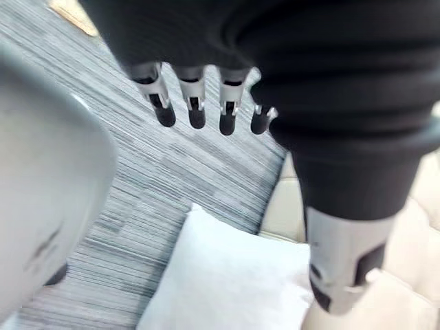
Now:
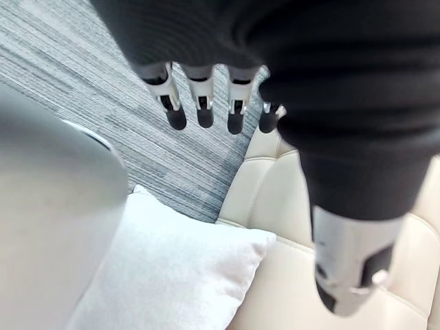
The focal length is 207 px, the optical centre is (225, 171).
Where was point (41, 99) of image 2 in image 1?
[120, 132]
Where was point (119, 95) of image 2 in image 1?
[180, 125]
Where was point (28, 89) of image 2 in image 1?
[109, 123]
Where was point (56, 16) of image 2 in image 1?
hidden
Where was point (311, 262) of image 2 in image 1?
hidden
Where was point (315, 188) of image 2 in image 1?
on the gripper
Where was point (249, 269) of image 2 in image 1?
hidden
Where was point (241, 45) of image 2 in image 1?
on the gripper
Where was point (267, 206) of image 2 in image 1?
hidden
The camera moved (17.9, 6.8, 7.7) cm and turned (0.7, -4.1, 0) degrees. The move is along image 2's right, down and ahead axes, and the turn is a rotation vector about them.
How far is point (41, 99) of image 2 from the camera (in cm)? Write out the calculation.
In image 1: (120, 132)
Lens distortion: small
With the camera's turn undone = (120, 132) rotated by (-0.7, 4.1, 0) degrees = (138, 136)
Shift in x = 138 - 41 = 97 px
Pixels from centre = 138 - 225 = -87 px
Depth = (focal length * move right - pixels from centre * move ahead) / shift = (207 * 17.9 - (-87) * 7.7) / 97 = (3705.3 - (-669.9)) / 97 = 4375.2 / 97 = 45.1 cm
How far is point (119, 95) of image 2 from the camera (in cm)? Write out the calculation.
In image 1: (180, 125)
Lens distortion: small
With the camera's turn undone = (180, 125) rotated by (-0.7, 4.1, 0) degrees = (195, 128)
Shift in x = 195 - 119 = 76 px
Pixels from centre = 195 - 225 = -30 px
Depth = (focal length * move right - pixels from centre * move ahead) / shift = (207 * 17.9 - (-30) * 7.7) / 76 = (3705.3 - (-231)) / 76 = 3936.3 / 76 = 51.8 cm
